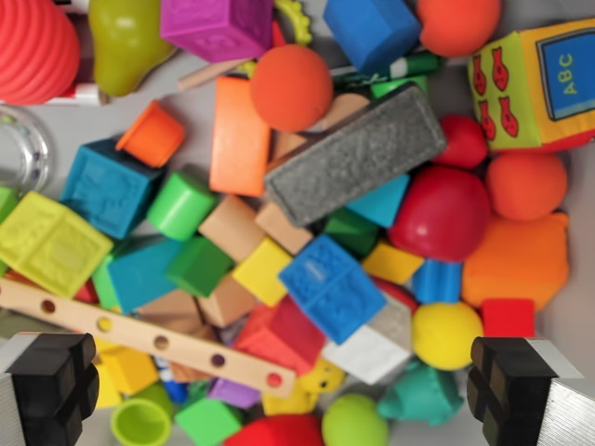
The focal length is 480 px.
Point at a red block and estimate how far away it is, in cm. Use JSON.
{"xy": [277, 334], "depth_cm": 37.3}
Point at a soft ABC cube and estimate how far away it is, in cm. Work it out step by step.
Position in the image: (532, 76)
Opposite edges: (528, 30), (549, 150)
Apparent size = √((549 - 528)² + (150 - 30)²) = 122 px
Real size ≈ 8.0 cm
Distance = focal length × real size / apparent size = 480 × 8.0 / 122 = 31.5 cm
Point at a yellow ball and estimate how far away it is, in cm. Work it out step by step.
Position in the image: (447, 329)
Opposite edges: (412, 337), (480, 335)
Apparent size = √((480 - 412)² + (337 - 335)²) = 68 px
Real size ≈ 5.5 cm
Distance = focal length × real size / apparent size = 480 × 5.5 / 68 = 38.8 cm
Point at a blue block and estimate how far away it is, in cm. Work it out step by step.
Position in the image: (329, 285)
Opposite edges: (299, 253), (363, 324)
Apparent size = √((363 - 299)² + (324 - 253)²) = 96 px
Real size ≈ 7.3 cm
Distance = focal length × real size / apparent size = 480 × 7.3 / 96 = 36.5 cm
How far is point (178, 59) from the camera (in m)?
0.378
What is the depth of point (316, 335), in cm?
40.2
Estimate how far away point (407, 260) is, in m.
0.392
